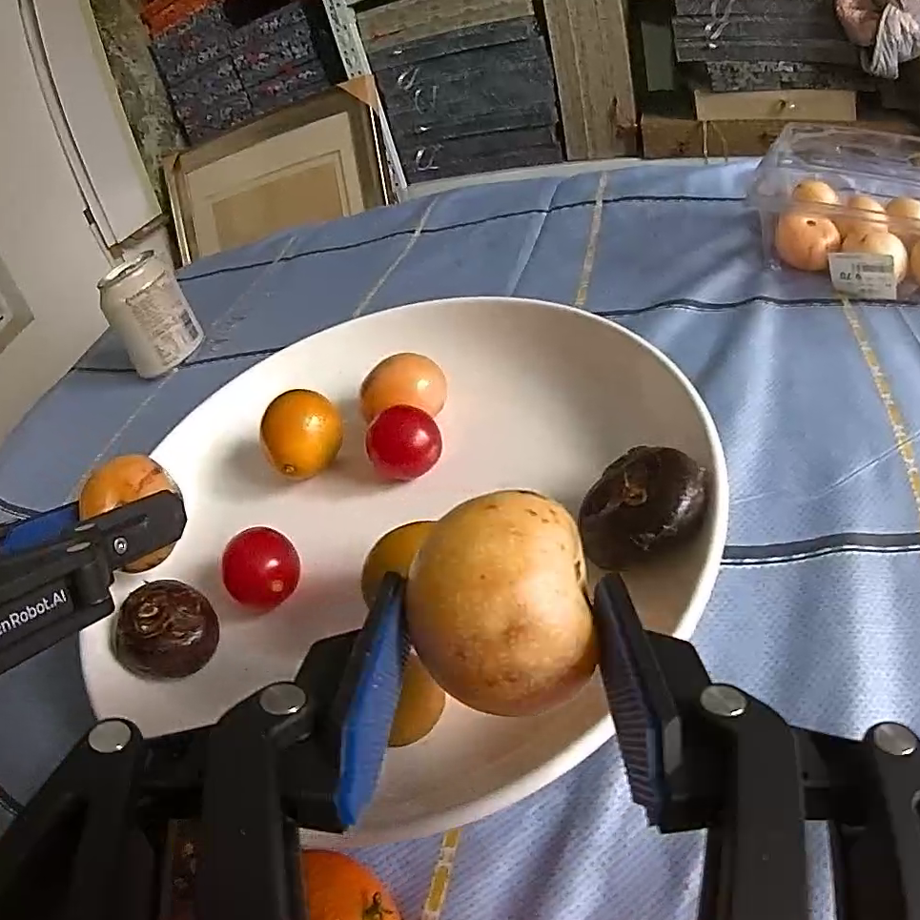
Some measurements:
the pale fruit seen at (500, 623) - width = 33 mm
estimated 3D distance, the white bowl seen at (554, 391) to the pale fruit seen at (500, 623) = 171 mm
